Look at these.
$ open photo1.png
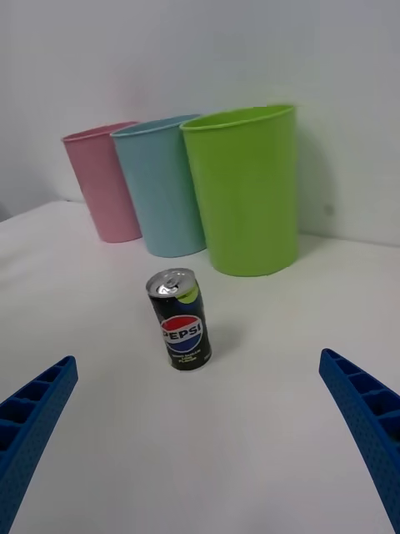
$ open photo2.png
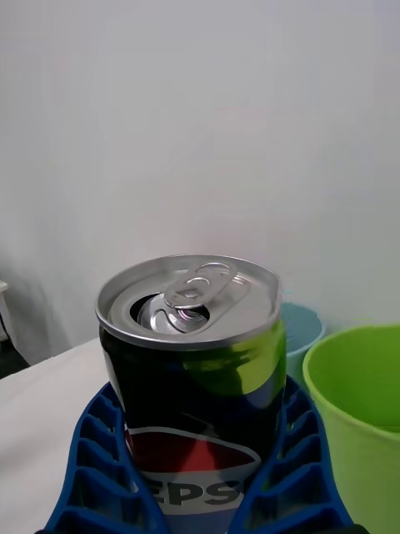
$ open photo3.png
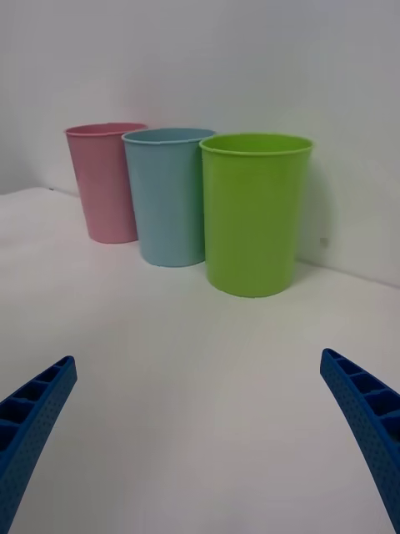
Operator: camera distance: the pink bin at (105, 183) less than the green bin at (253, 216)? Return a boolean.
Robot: False
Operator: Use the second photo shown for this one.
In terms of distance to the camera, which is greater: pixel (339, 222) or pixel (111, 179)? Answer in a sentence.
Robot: The farther one is pixel (111, 179).
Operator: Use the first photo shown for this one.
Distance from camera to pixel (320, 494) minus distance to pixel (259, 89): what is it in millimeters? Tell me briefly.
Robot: Something like -279 millimeters.
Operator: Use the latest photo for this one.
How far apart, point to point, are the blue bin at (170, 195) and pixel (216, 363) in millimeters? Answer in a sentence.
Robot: The distance is about 277 millimeters.
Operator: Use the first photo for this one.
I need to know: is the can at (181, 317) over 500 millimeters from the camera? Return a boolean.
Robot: False
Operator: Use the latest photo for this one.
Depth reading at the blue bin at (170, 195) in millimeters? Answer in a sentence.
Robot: The depth is 535 millimeters.
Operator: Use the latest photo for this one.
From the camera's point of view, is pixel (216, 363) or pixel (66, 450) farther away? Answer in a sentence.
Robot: My answer is pixel (216, 363).
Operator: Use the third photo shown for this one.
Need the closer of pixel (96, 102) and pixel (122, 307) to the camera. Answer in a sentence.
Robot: It's pixel (122, 307).
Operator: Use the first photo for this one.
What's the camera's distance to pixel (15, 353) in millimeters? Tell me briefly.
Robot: Estimated at 442 millimeters.
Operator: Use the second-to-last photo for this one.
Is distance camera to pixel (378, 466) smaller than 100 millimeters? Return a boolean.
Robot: False
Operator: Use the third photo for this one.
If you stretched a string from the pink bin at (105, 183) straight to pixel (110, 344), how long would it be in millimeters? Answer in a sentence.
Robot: It's about 331 millimeters.
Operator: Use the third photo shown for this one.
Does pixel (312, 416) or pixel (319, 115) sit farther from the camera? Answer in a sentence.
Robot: The more distant is pixel (319, 115).
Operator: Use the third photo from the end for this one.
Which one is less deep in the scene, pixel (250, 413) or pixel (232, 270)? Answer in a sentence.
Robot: That would be pixel (250, 413).
